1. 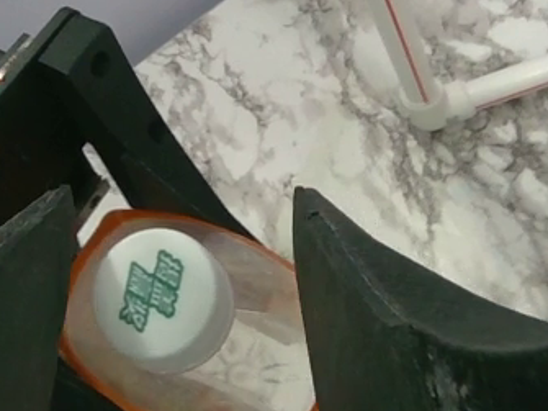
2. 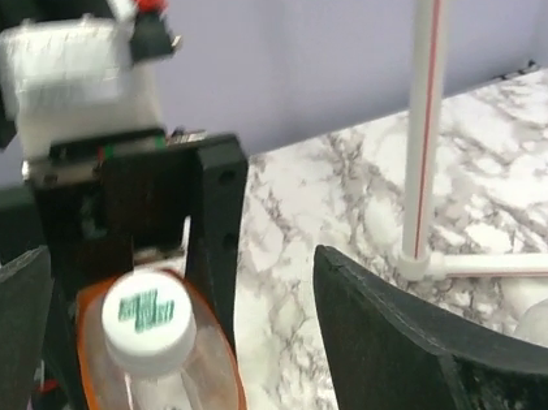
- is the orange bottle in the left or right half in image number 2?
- Left
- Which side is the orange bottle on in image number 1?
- Left
